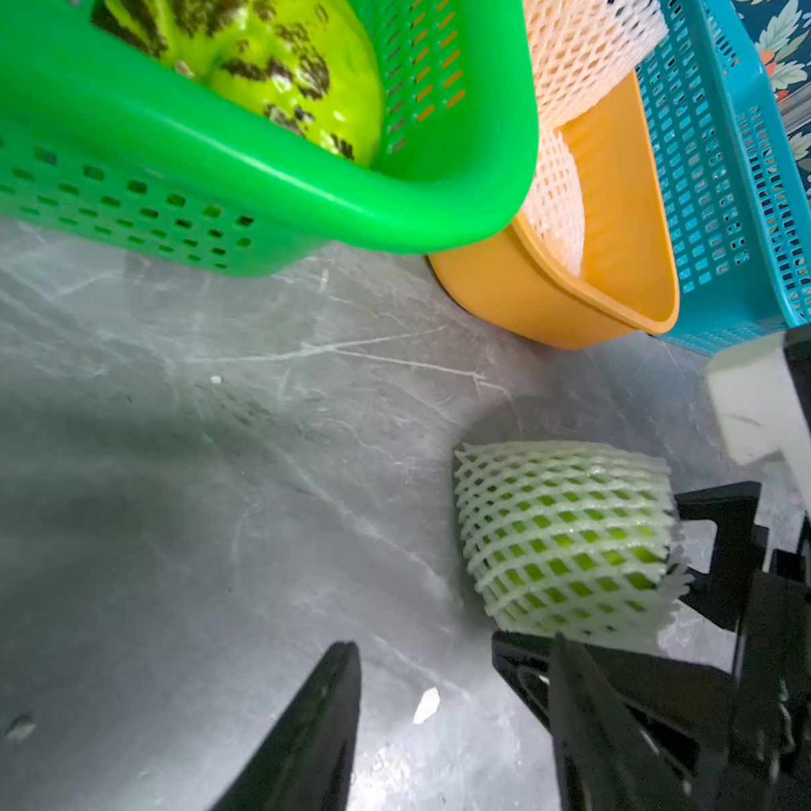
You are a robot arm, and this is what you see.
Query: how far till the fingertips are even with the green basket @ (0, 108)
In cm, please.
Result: 0.9 centimetres along the approach axis.
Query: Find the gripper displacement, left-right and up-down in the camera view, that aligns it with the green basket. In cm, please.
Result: Translate 6.2 centimetres left and 9.4 centimetres up.
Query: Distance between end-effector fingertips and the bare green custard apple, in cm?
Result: It measures 13.6 centimetres.
